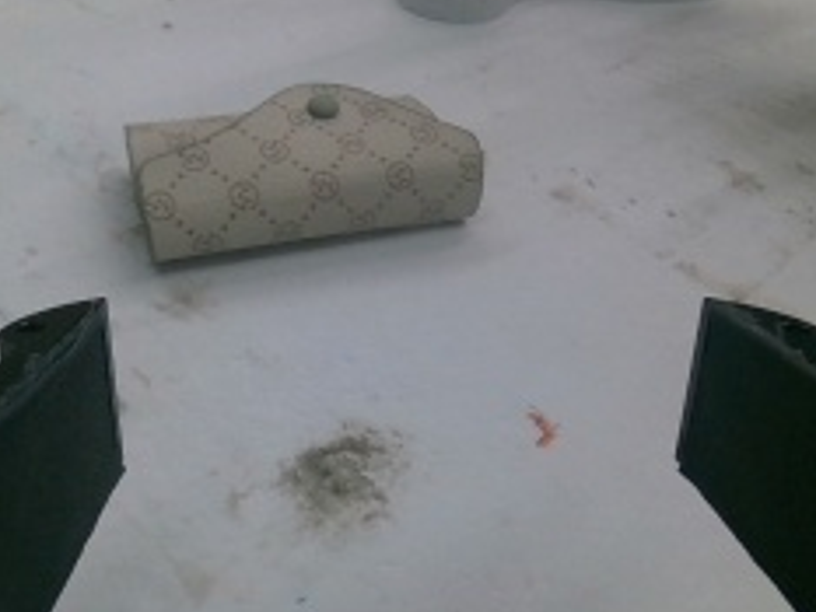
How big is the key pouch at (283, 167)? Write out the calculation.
Physical span ≈ 10.8 cm
Edges: (135, 188), (479, 140)
Span in the image = √((479 − 135)² + (188 − 140)²) = 347 px
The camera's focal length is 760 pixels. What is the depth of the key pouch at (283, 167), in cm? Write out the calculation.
Distance = focal length × physical span ÷ span in the image = 760 × 10.8 ÷ 347 = 23.7 cm
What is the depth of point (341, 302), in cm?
22.8
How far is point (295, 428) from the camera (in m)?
0.19
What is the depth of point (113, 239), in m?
0.24
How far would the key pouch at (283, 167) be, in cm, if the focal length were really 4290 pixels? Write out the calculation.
Distance = focal length × physical span ÷ span in the image = 4290 × 10.8 ÷ 347 = 133.5 cm
